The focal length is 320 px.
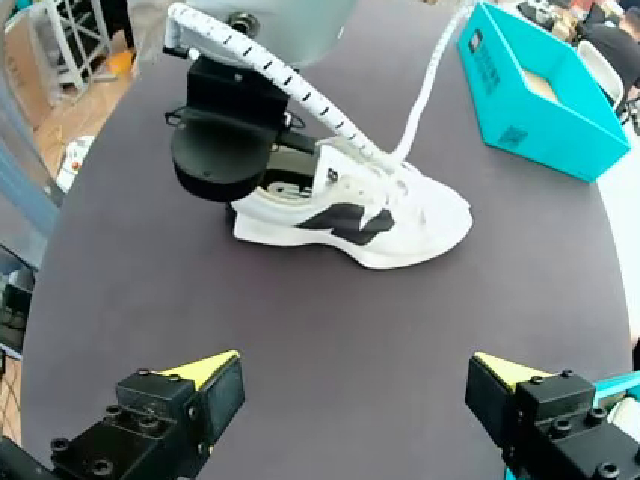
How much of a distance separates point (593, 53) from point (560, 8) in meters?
3.598

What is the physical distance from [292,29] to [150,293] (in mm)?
313

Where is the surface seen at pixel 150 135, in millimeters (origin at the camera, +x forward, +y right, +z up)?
(414, -260, 156)

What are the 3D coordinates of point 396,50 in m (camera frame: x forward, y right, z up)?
(0.565, 0.148, 0.397)

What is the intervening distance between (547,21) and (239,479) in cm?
528.8

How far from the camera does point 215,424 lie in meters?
0.084

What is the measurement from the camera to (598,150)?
40.3 centimetres

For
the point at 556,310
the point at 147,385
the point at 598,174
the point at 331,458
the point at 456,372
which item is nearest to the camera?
the point at 147,385

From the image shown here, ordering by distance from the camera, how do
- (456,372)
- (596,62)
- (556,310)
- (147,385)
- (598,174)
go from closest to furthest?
(147,385) < (456,372) < (556,310) < (598,174) < (596,62)

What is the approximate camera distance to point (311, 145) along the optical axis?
10.54 inches

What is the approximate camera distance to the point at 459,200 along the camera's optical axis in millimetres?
353

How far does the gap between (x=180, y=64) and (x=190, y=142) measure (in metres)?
0.438

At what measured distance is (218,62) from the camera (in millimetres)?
168

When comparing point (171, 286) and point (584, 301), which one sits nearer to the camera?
point (171, 286)

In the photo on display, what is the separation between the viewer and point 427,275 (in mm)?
370

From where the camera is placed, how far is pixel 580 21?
255.5 centimetres

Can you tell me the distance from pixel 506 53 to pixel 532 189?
0.805ft

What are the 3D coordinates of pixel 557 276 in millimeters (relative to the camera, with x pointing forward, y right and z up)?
(390, 365, -58)

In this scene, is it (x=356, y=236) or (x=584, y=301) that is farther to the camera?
(x=584, y=301)

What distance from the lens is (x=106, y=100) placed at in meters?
1.397

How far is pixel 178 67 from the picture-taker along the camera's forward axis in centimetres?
48.1

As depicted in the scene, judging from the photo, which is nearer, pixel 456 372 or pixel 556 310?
pixel 456 372

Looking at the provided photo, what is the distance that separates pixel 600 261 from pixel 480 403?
0.558 metres
